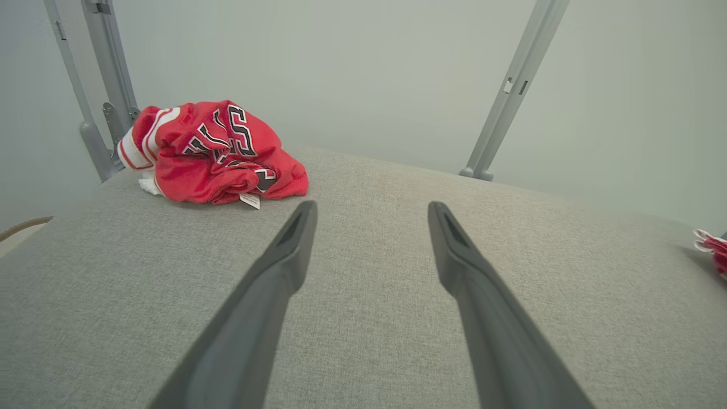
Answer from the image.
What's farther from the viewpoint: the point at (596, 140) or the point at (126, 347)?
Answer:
The point at (596, 140)
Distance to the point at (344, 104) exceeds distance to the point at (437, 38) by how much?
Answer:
Around 9.1 centimetres
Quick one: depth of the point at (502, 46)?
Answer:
Around 54.4 centimetres
